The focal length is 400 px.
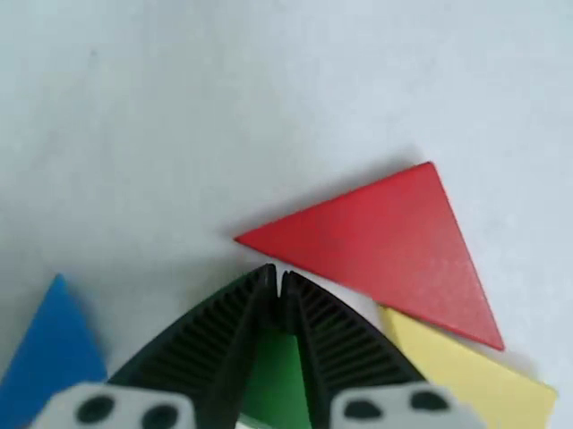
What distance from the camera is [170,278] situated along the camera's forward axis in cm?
11.8

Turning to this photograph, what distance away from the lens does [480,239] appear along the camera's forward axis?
13.2cm

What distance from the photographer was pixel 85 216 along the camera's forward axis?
0.373ft

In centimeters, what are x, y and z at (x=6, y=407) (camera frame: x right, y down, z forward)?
(-7.8, 5.2, 10.8)

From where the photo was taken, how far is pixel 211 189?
0.389 feet

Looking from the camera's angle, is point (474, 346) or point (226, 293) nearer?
point (226, 293)

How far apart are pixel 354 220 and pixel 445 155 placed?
0.037 metres

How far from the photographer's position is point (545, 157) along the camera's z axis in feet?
0.438

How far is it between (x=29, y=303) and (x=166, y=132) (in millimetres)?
60

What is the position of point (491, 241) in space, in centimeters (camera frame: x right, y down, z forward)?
(6.4, 0.9, 13.2)

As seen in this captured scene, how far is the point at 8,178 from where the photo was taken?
10.7 centimetres

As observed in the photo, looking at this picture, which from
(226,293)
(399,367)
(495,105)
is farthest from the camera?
(495,105)

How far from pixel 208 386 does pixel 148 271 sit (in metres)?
0.047

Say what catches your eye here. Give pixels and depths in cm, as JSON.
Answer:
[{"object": "red triangle", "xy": [385, 246], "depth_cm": 12.2}]

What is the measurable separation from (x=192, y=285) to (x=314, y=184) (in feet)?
0.155

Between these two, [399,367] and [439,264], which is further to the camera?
[439,264]

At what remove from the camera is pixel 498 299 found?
0.438 feet

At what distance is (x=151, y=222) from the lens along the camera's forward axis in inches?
4.58
